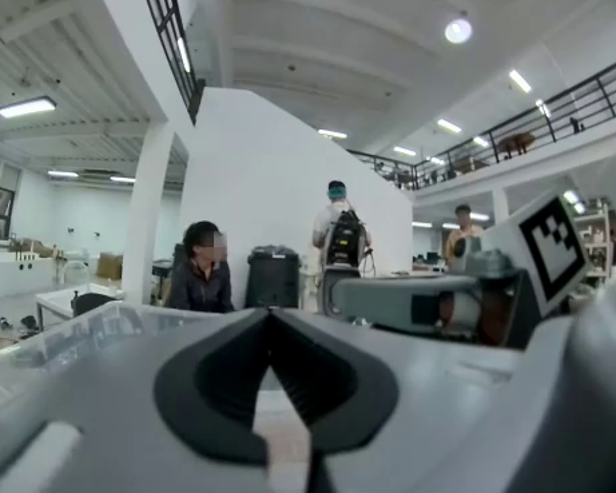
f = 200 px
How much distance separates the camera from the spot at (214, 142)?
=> 256 centimetres
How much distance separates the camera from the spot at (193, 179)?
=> 248 centimetres
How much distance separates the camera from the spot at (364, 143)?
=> 818 centimetres
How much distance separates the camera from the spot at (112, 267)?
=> 355 centimetres
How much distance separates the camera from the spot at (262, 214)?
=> 285 centimetres
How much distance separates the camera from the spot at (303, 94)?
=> 552 centimetres
